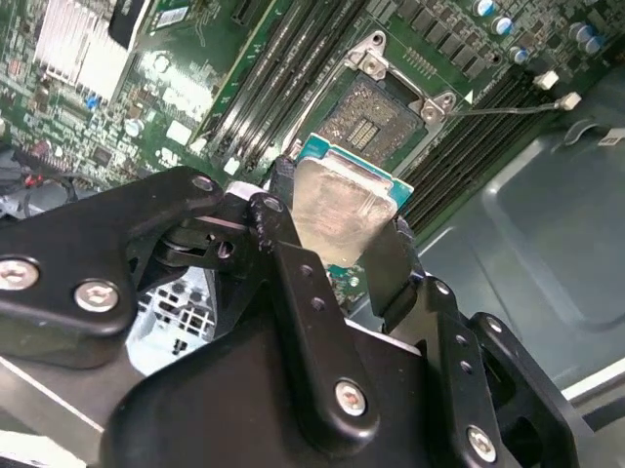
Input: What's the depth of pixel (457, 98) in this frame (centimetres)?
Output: About 23.1 centimetres.
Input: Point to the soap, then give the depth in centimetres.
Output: Not in this picture.
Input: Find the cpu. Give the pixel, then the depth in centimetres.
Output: (336, 210), 14.6 centimetres
